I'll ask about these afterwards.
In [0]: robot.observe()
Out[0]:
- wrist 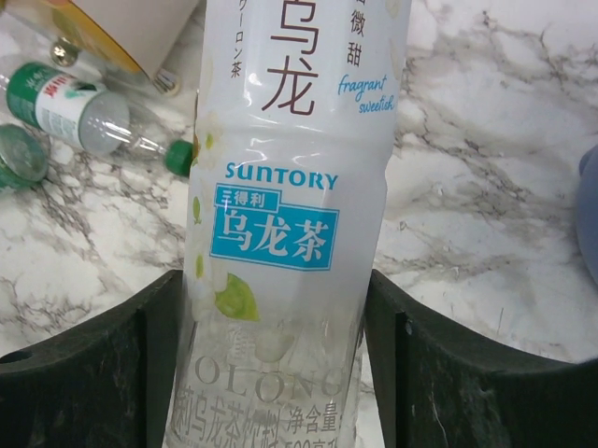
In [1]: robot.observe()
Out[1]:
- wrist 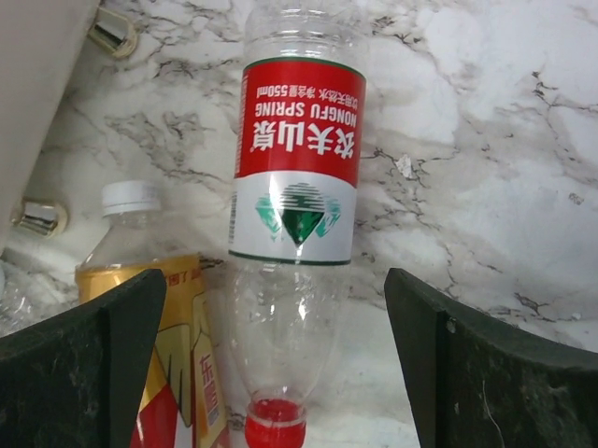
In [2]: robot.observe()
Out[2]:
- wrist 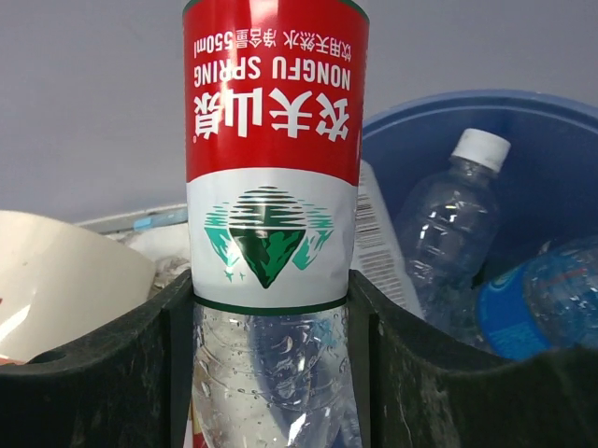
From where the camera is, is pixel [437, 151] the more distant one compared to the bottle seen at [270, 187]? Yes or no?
Yes
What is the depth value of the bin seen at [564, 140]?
Close to 23.8 cm.
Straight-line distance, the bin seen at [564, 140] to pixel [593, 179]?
Estimated: 2.9 cm.
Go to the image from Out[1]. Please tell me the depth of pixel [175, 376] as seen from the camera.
19.5 cm, roughly.
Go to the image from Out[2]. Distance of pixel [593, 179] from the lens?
Roughly 23.9 cm from the viewpoint.
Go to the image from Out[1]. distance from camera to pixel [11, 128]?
It's roughly 18.1 cm from the lens.
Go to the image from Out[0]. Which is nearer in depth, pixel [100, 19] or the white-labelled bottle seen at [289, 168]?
The white-labelled bottle seen at [289, 168] is closer to the camera.
